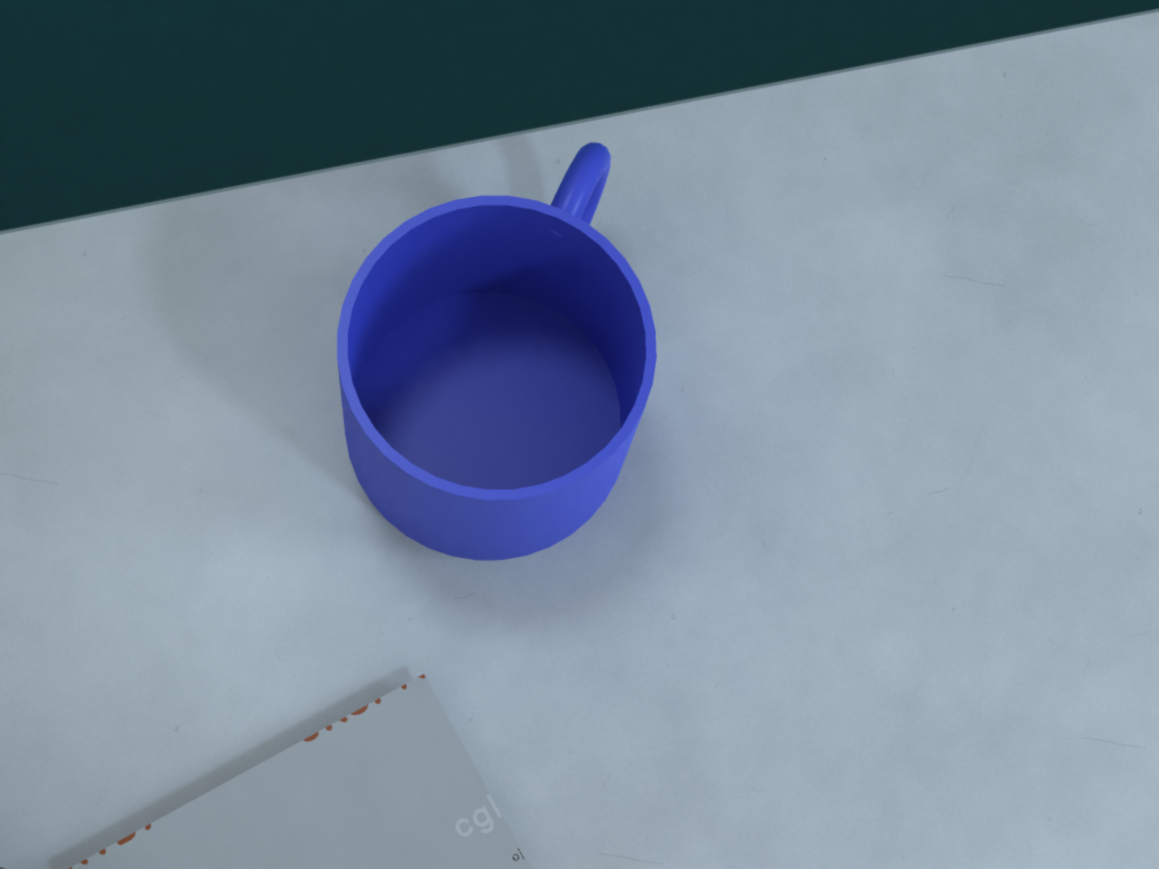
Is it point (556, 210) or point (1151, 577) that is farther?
point (1151, 577)

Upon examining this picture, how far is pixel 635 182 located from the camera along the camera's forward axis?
723 mm

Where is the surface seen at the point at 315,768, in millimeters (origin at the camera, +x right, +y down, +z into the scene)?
(-80, 101, 654)

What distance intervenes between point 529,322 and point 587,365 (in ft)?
0.08

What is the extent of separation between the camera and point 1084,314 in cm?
72.3

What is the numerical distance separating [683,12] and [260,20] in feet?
1.02

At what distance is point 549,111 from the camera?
1.63 metres

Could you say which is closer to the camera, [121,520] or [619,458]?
[619,458]

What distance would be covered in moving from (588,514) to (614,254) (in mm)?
93

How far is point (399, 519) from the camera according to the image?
2.200ft

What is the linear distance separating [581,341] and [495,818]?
15.6cm

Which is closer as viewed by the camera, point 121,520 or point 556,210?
point 556,210

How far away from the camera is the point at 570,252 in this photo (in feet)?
2.13

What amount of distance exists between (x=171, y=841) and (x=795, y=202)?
0.29 m

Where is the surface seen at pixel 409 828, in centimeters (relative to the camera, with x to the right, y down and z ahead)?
(-5.1, 11.9, 65.2)

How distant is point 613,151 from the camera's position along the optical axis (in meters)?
0.72

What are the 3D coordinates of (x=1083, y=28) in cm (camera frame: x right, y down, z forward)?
(17.5, -14.1, 75.1)

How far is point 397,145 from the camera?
64.06 inches

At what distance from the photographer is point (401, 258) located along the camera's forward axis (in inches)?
25.27

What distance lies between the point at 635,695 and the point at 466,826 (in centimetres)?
6.8

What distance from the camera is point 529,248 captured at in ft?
2.17
